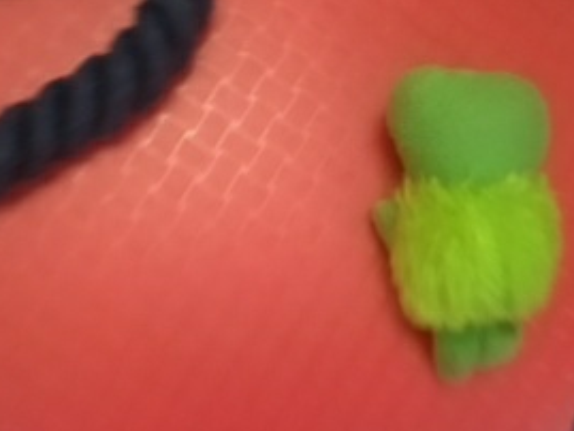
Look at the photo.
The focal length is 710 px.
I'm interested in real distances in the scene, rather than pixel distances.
how far away is the spot at pixel [195, 385] from the spot at pixel [344, 227]

Roughly 2.1 in

What distance separates the spot at pixel [107, 372] from the camera?

Roughly 6.6 in

Find the distance between the spot at pixel [344, 227] and the camera.

Roughly 6.9 in

What is the depth value of the spot at pixel [135, 254]?

Roughly 6.7 in

what depth is the spot at pixel [54, 265] at

Roughly 6.6 in

